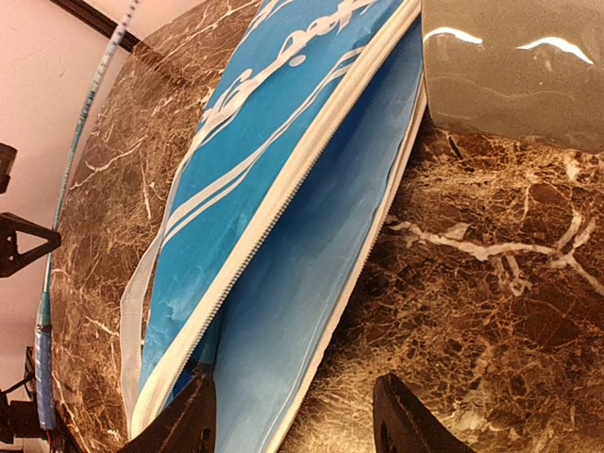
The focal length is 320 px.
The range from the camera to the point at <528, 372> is 4 inches.
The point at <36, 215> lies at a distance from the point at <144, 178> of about 15 inches.
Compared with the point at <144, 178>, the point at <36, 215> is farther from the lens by 6 inches.
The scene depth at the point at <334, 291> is 6 inches.
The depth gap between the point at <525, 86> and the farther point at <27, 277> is 16 inches.
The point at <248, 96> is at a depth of 7 inches.
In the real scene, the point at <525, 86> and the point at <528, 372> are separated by 5 inches, point to point.
